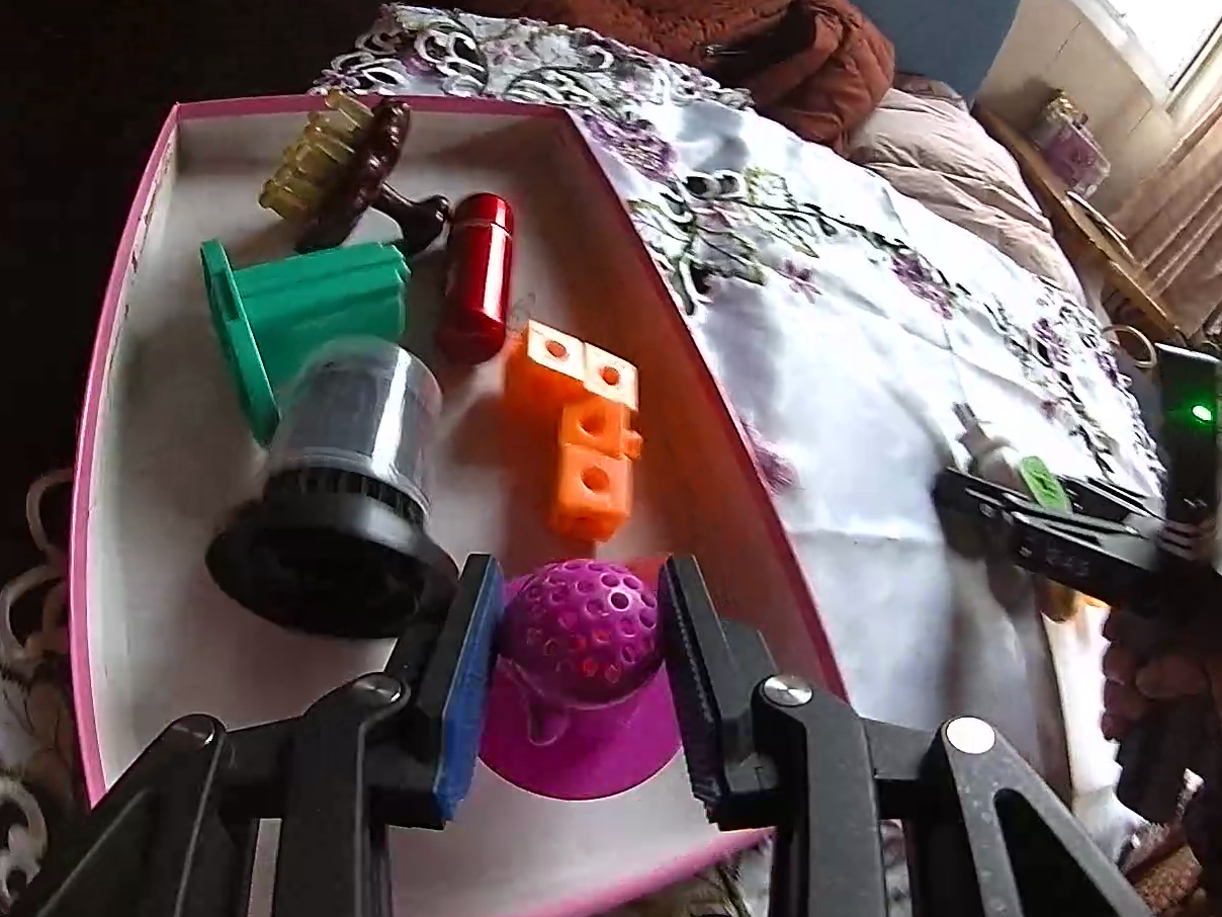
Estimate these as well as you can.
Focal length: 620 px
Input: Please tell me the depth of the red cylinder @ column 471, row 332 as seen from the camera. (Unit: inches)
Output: 7.7in
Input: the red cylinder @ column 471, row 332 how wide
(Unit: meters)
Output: 0.022m
